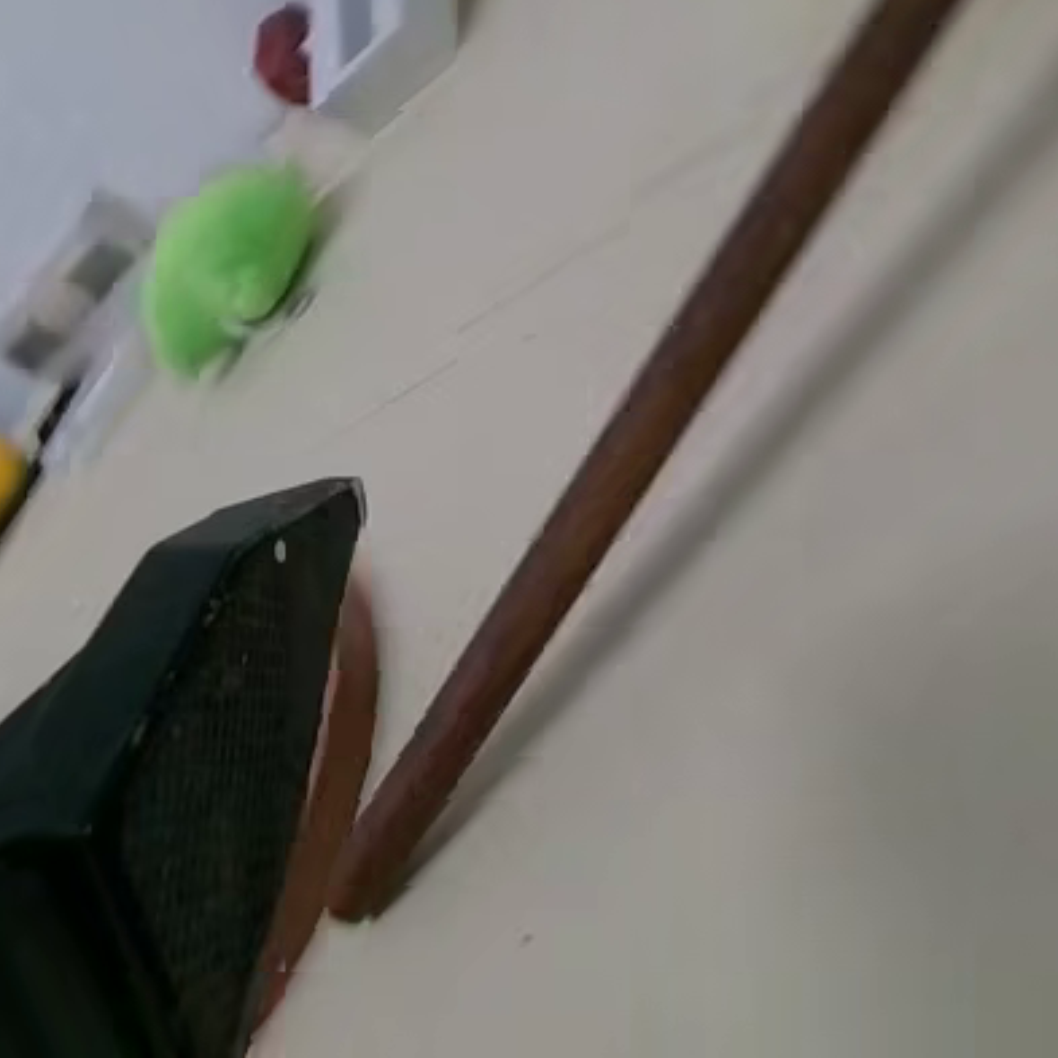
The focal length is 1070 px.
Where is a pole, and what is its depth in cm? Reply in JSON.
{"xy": [714, 321], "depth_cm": 16.4}
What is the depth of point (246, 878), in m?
0.07
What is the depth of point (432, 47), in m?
0.48
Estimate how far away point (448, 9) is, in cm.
47.6
